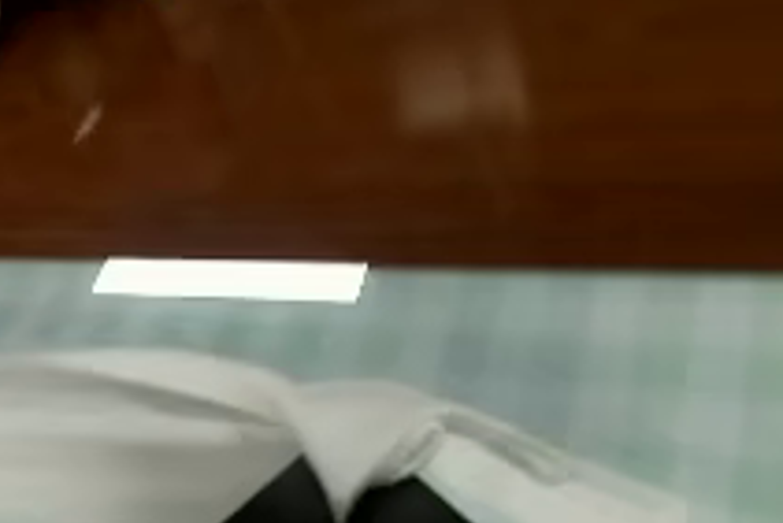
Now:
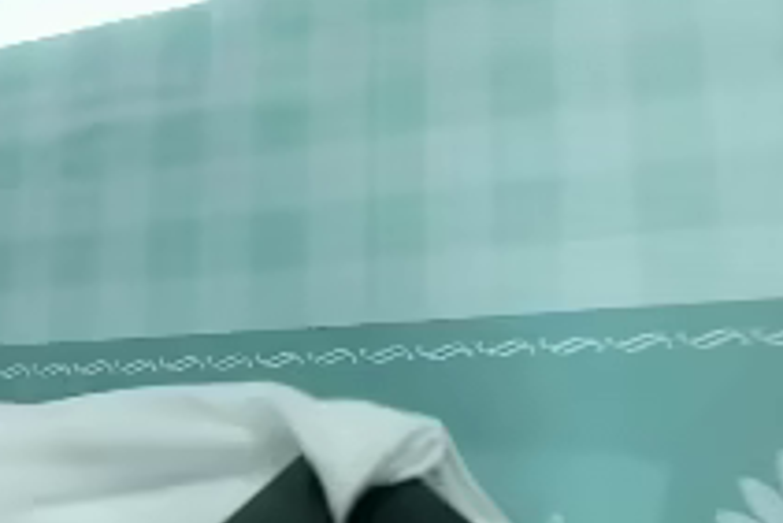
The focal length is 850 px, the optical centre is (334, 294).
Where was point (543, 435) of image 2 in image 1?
out of view
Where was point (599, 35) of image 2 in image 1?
[717, 517]
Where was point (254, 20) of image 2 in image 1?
[422, 402]
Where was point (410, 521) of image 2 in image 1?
on the gripper
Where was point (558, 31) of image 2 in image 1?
[681, 501]
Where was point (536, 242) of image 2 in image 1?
out of view
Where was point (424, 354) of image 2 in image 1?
out of view
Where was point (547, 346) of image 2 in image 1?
out of view
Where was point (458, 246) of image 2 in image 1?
out of view
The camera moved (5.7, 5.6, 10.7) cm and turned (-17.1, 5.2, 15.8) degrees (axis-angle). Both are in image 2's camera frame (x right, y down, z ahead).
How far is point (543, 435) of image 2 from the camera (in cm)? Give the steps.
In image 1: out of view, so can't triangulate
Depth by eye ≈ 45.0 cm
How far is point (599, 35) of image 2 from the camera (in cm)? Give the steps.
In image 1: (717, 517)
Lens distortion: small
With the camera's turn undone = (717, 517) rotated by (17.1, -5.2, -15.8) degrees = (633, 162)
Shift in y = 162 − 35 = 127 px
Pixels from centre = 162 − 294 = -132 px
Depth = (focal length × move down − pixels from centre × move ahead) ÷ shift = (850 × 5.6 − (-132) × 10.7) ÷ 127 = (4760 − (-1412.4)) ÷ 127 = 6172.4 ÷ 127 = 48.6 cm
